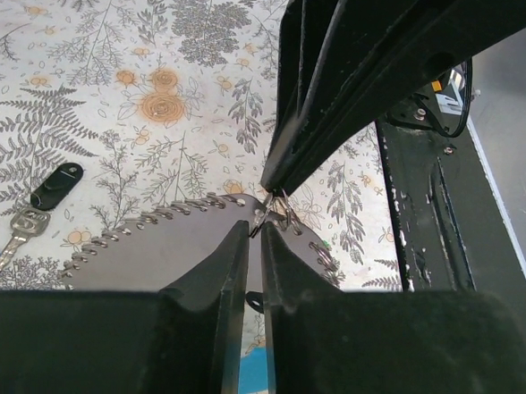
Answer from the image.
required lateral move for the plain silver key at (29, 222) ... Left.
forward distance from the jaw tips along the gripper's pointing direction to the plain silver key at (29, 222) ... 6.4 cm.
